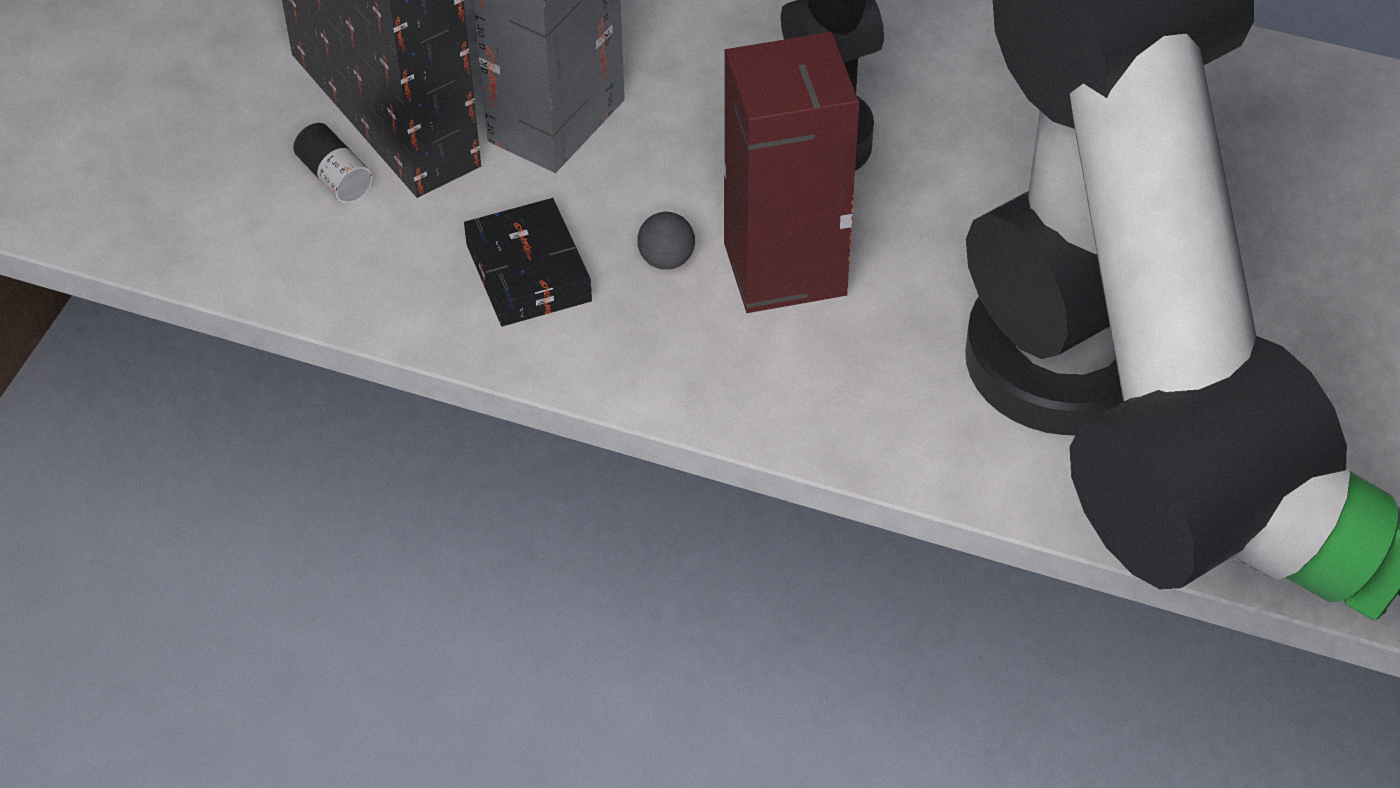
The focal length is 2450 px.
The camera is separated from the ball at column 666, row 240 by 1.79 metres.
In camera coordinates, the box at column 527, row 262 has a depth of 1.79 metres.
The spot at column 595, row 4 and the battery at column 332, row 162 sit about 0.23 metres from each other.
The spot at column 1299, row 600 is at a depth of 1.63 metres.
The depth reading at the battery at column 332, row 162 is 1.85 metres.
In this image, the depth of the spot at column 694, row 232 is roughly 1.84 metres.
